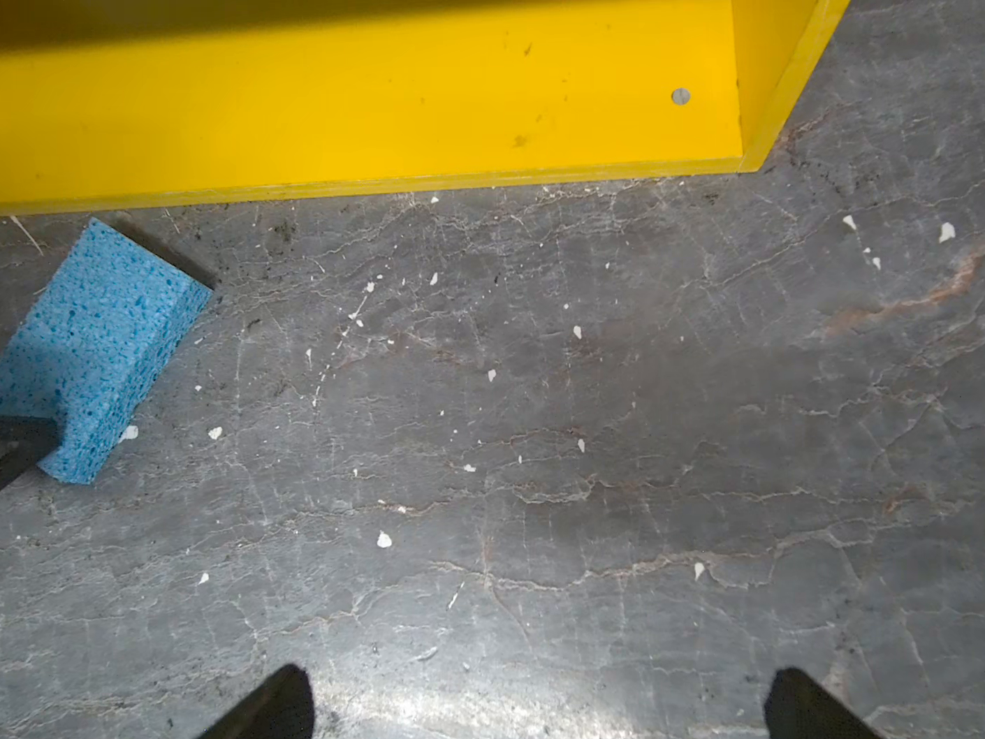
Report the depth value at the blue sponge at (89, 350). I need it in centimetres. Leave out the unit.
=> 25.3
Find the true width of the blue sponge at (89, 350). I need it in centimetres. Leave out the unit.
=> 7.5
